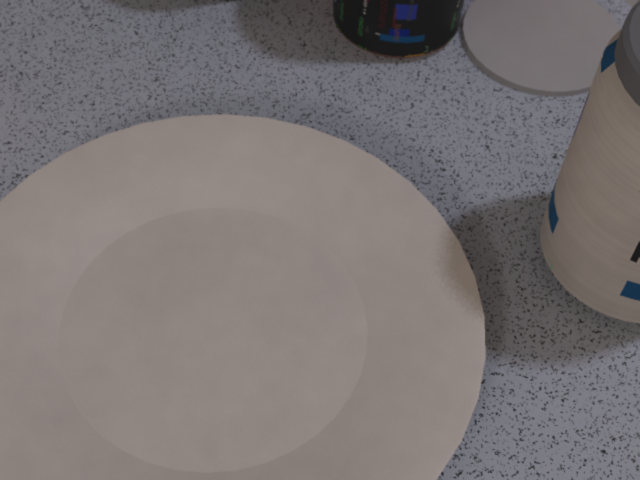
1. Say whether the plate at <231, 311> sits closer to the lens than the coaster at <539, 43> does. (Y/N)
Y
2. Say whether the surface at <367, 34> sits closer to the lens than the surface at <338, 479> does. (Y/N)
N
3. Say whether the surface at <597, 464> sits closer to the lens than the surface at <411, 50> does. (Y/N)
Y
